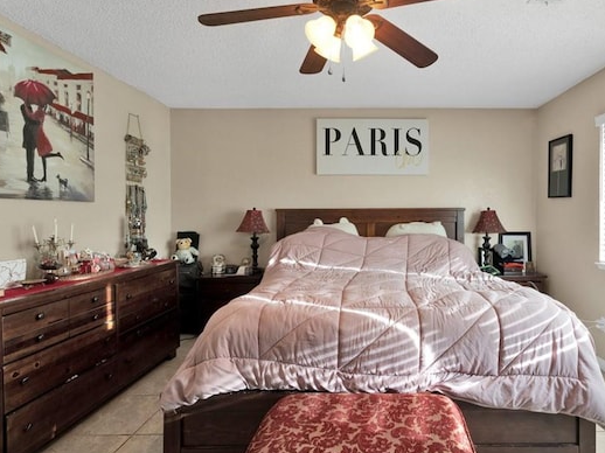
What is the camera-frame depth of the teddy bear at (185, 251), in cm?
403.9
